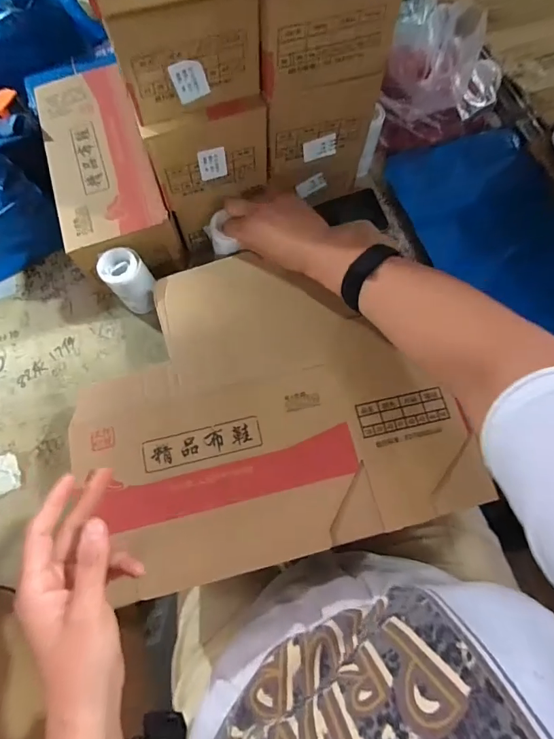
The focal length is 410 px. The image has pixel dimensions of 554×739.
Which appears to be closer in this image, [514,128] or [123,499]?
[123,499]

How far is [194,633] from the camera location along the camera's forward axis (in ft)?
1.797

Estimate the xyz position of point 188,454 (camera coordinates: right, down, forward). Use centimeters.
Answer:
(-9.5, 9.0, 44.8)

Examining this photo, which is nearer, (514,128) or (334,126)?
(334,126)

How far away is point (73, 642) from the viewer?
0.921 ft

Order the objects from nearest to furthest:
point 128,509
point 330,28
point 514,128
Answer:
point 330,28, point 128,509, point 514,128

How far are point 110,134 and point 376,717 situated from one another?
2.161ft

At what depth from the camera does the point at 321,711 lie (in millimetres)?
281

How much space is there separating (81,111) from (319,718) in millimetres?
711

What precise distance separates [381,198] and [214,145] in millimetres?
309

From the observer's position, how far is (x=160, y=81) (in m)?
0.363

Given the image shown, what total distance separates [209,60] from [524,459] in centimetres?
40.7

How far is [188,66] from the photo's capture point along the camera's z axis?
359mm

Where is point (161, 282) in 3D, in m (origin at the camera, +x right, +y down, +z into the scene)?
(-0.145, -0.109, 0.507)

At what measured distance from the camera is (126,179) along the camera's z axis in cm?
51.4

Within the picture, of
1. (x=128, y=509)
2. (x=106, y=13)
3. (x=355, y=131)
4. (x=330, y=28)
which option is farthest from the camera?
(x=355, y=131)

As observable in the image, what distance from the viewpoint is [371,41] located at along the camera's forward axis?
0.384 metres

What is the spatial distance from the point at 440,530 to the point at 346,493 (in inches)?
8.19

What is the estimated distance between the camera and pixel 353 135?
19.39 inches

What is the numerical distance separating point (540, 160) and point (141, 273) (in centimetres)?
65.5

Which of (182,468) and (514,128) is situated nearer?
(182,468)

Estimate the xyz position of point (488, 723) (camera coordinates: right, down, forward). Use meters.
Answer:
(0.104, 0.174, 0.223)

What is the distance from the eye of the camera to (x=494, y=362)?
298 mm
